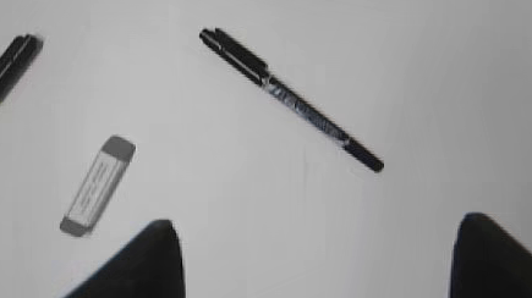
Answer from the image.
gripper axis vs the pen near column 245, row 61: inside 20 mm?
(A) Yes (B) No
(B)
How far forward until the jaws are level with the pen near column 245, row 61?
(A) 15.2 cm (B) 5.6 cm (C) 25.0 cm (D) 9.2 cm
(C)
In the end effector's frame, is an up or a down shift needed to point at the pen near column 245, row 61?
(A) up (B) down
(B)
